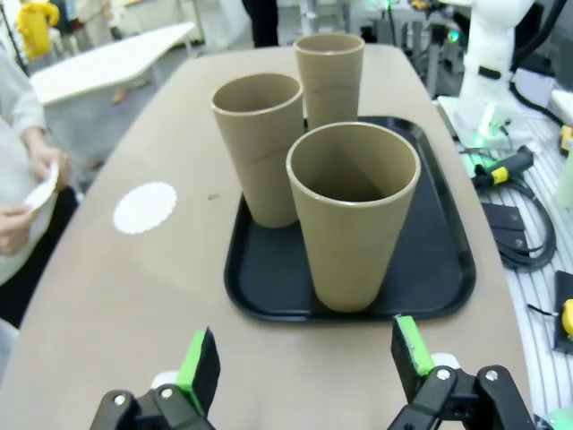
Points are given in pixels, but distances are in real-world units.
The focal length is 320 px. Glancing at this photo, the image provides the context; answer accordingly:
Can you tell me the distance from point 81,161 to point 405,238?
2608 mm

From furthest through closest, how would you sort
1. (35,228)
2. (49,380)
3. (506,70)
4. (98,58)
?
(98,58), (506,70), (35,228), (49,380)

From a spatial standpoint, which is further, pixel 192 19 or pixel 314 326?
pixel 192 19

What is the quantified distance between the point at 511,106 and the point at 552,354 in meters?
0.57

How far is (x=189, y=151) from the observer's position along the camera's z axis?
512 mm

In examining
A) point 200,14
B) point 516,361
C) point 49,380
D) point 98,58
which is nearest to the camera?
point 516,361

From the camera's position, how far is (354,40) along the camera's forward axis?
0.37m

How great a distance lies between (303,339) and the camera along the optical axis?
0.29m

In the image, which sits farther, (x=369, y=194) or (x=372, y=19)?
(x=372, y=19)

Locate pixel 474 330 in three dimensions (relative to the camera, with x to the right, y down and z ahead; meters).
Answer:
(0.185, 0.107, 0.271)

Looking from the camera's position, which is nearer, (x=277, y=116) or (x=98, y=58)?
(x=277, y=116)

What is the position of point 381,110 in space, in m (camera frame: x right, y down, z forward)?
(0.169, -0.193, 0.535)

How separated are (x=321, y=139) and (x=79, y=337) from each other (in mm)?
338

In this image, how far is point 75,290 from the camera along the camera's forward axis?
1.158ft

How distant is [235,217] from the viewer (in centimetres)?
40.4

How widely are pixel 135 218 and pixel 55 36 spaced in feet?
17.16

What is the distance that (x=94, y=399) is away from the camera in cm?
25.9

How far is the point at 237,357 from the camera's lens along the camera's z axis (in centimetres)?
28.6

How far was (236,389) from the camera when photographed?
26.6cm

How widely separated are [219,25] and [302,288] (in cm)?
378.6

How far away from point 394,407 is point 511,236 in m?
0.41

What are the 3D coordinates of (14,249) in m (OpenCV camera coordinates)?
(-0.429, 0.046, 0.389)

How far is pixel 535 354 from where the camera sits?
1.159ft
